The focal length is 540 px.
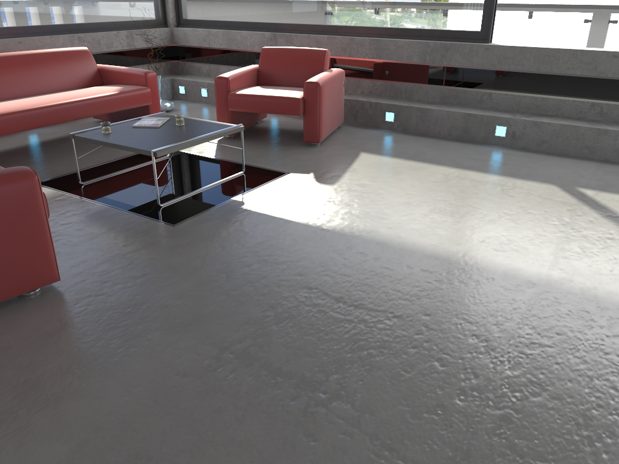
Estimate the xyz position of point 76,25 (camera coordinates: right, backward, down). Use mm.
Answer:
(-2979, -6852, -2646)

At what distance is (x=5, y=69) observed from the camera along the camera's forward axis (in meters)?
5.34

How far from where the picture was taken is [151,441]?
193 centimetres

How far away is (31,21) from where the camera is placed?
6.41m

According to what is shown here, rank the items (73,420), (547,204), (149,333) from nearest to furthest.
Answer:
1. (73,420)
2. (149,333)
3. (547,204)

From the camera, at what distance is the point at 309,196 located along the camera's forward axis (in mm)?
4236

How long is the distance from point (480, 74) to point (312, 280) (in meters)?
3.98

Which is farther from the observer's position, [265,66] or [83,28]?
[83,28]

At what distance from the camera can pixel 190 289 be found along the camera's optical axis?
2911 millimetres

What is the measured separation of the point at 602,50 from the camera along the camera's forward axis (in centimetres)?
522

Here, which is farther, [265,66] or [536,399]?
[265,66]

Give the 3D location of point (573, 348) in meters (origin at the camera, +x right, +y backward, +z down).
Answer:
(1.20, -2.44, 0.53)

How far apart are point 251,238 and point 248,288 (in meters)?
0.64

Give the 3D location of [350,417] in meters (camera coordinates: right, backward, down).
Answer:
(0.16, -2.04, 0.71)

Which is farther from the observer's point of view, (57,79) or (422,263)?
(57,79)

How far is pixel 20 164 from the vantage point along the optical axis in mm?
4977

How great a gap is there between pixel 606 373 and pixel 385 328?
0.95 m

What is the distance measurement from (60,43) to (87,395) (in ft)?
19.1

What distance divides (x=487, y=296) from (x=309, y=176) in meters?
2.22

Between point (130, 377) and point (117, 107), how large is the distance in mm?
3989

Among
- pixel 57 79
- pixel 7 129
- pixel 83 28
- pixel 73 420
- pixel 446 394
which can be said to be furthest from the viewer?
pixel 83 28

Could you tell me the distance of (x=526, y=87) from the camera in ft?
18.7

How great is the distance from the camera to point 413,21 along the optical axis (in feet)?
20.6
